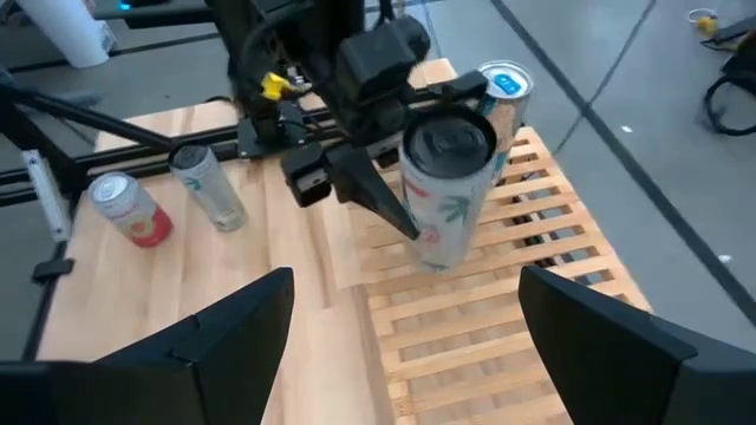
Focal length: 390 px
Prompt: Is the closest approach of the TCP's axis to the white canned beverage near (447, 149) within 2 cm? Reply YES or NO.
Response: NO

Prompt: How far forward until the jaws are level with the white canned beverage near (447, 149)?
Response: 148 mm from the fingertips.

